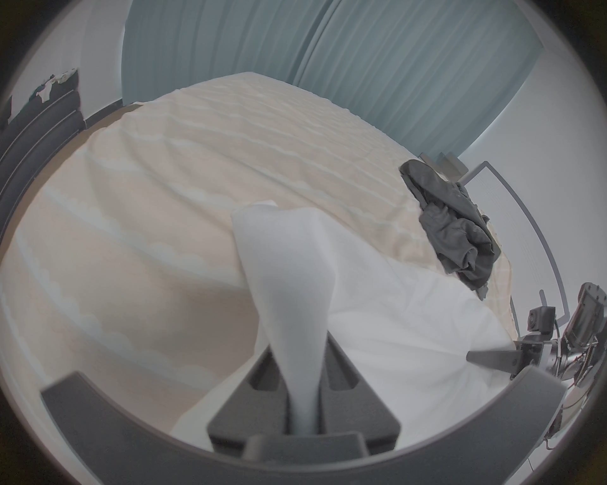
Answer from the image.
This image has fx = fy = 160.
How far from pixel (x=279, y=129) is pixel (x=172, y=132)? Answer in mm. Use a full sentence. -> Pixel (x=279, y=129) lies at a distance from pixel (x=172, y=132) of about 199 mm.
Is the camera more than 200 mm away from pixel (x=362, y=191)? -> Yes
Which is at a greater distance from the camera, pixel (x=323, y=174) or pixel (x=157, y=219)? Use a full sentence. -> Of pixel (x=323, y=174) and pixel (x=157, y=219), the more distant from the viewpoint is pixel (x=323, y=174).
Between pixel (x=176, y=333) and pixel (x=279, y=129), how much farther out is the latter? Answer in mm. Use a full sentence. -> How much farther pixel (x=279, y=129) is than pixel (x=176, y=333) from the camera: 209 mm.
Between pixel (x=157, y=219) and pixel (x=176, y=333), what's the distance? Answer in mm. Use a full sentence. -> The direct distance between pixel (x=157, y=219) and pixel (x=176, y=333) works out to 99 mm.
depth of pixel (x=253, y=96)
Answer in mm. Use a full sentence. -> The distance from the camera to pixel (x=253, y=96) is 368 mm.
